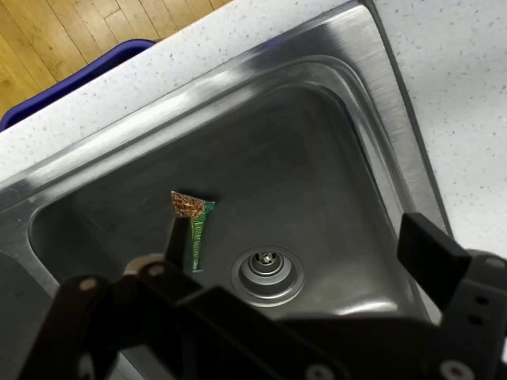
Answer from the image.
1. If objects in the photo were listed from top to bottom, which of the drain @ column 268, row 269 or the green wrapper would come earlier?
the green wrapper
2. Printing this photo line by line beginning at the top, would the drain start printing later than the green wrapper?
yes
